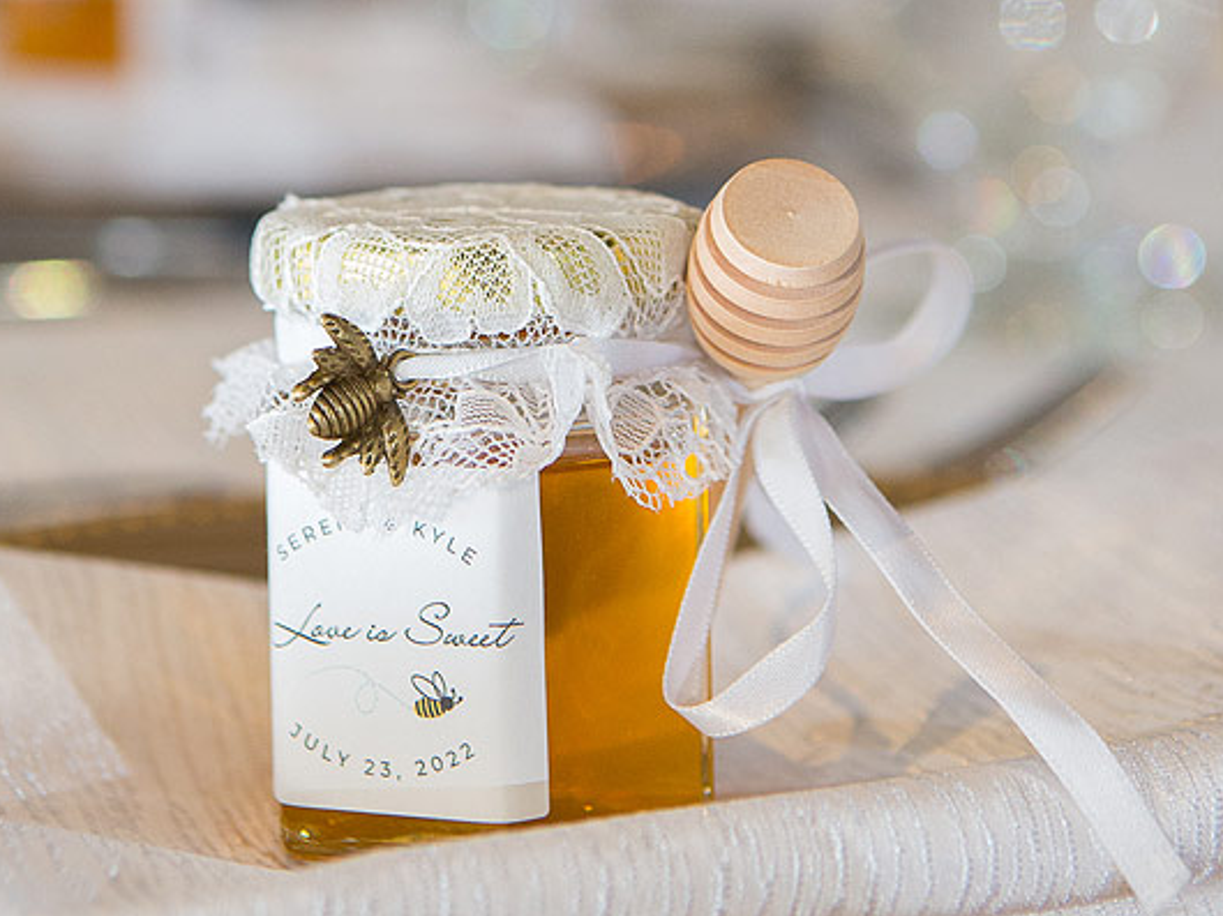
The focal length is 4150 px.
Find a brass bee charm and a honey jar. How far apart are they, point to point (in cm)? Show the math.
Brass bee charm: at (356, 400), depth ≈ 43.0 cm
Honey jar: at (476, 508), depth ≈ 43.4 cm
Difference across the image ≈ 1.7 cm
Depth difference = 43.4 - 43.0 = 0.4 cm
Straight-line distance = √(difference across the image² + depth difference²) = √(1.7² + 0.4²) = 1.7 cm
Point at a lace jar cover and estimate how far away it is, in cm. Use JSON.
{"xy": [490, 342], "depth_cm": 43.3}
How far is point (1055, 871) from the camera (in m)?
0.420
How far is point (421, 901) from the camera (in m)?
0.400
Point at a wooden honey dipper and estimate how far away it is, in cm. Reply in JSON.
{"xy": [776, 271], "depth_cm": 42.9}
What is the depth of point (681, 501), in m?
0.446
